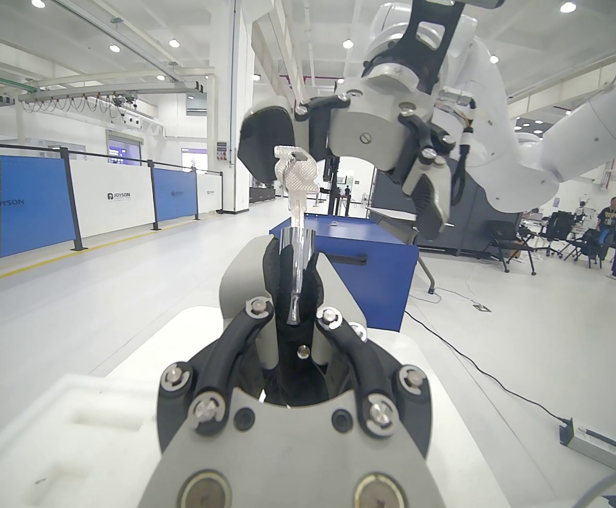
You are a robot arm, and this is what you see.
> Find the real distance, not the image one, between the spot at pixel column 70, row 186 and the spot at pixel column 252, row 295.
Straight-line distance, the spot at pixel column 70, row 186 to the spot at pixel column 252, row 295: 3.63 meters.
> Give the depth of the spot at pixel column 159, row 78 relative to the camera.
Looking through the camera, the spot at pixel column 159, row 78 is about 5.15 meters away.
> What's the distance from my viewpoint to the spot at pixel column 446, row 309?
The scene depth at the spot at pixel column 446, row 309 is 2.09 meters.
